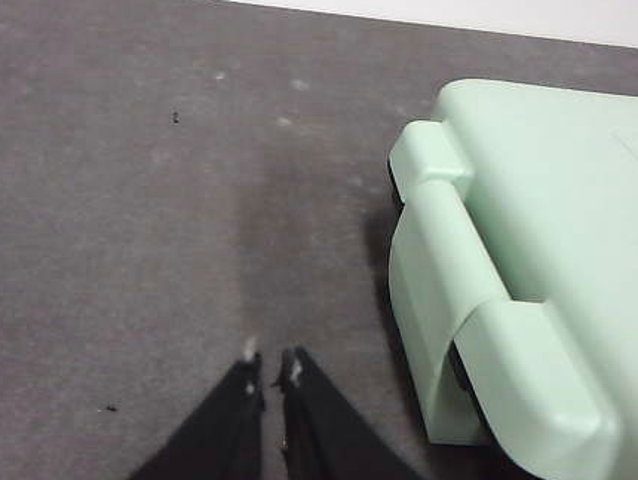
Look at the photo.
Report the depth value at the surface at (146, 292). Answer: That's 303 millimetres.
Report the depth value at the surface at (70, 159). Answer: That's 381 millimetres.
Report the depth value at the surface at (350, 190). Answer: That's 407 millimetres.
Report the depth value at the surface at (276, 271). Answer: That's 332 millimetres.
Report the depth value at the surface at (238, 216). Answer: That's 365 millimetres.
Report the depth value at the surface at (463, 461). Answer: That's 260 millimetres.
